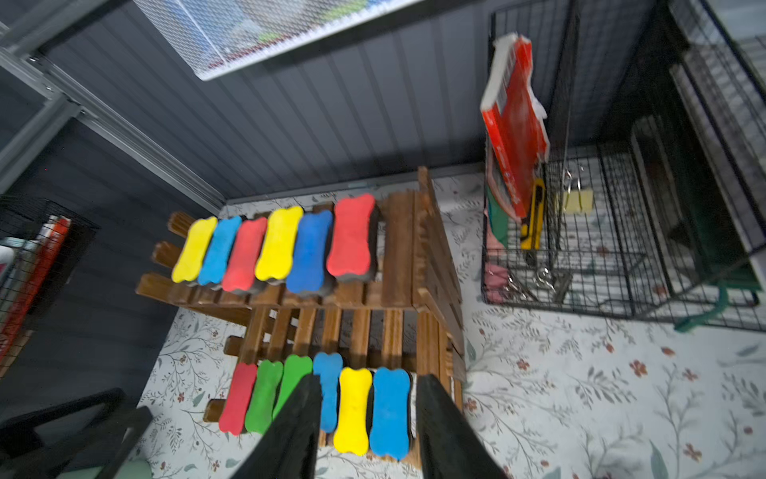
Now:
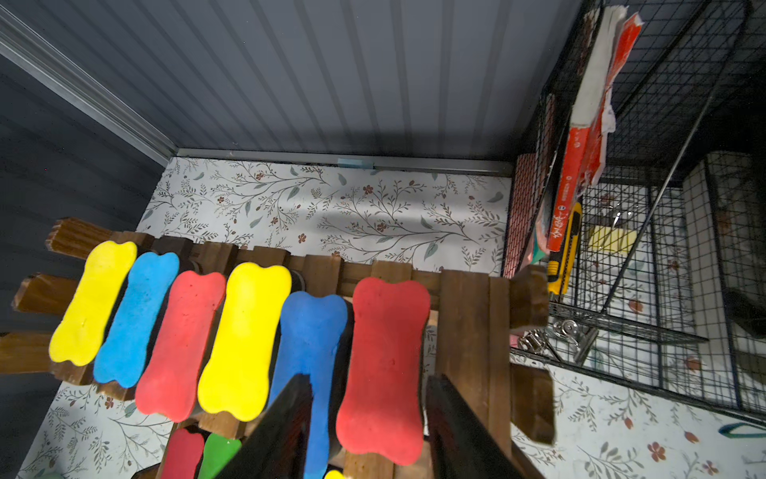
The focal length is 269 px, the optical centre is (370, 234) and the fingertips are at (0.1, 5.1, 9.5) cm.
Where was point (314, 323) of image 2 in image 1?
[314, 224]
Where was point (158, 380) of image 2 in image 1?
[233, 273]
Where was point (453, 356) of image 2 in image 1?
[393, 231]
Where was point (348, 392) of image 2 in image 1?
[332, 249]
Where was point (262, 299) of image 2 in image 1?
[287, 223]
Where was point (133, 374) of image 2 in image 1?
[220, 275]
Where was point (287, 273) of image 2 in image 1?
[301, 209]
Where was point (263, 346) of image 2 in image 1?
[288, 244]
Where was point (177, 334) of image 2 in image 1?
[242, 250]
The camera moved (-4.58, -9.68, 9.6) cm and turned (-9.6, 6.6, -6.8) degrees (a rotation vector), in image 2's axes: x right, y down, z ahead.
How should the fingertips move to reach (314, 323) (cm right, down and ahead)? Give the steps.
In image 1: (314, 224)
Lens distortion: small
Corrected for the turn = (314, 224) rotated by (9.6, -6.6, 6.8) degrees = (283, 168)
Shift in y = 168 - 323 = -155 px
Pixels from centre = 168 - 234 = -66 px
Depth = (focal length * move down - pixels from centre * move ahead) / shift = (269 * (-9.68) - (-66) * 9.6) / (-155) = (-2603.92 - (-633.6)) / (-155) = -1970.32 / (-155) = 12.7 cm
Right of the camera ~ -2.7 cm
Down from the camera ~ 3.9 cm
Offset = (right, down, depth) - fingertips = (-2.7, 3.9, 12.7) - (0.1, 5.1, 9.5) = (-2.8, -1.2, 3.2) cm
Between the fingers? no
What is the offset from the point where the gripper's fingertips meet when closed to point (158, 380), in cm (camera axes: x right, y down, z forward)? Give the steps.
In image 1: (233, 273)
Lens distortion: small
Corrected for the turn = (233, 273) rotated by (9.6, -6.6, 6.8) degrees = (191, 209)
Shift in y = 209 - 380 = -171 px
Pixels from centre = 209 - 234 = -25 px
Depth = (focal length * move down - pixels from centre * move ahead) / shift = (269 * (-9.68) - (-25) * 9.6) / (-171) = (-2603.92 - (-240)) / (-171) = -2363.92 / (-171) = 13.8 cm
Right of the camera ~ -10.9 cm
Down from the camera ~ 7.0 cm
Offset = (right, down, depth) - fingertips = (-10.9, 7.0, 13.8) - (0.1, 5.1, 9.5) = (-11.0, 1.9, 4.3) cm
Between the fingers? no
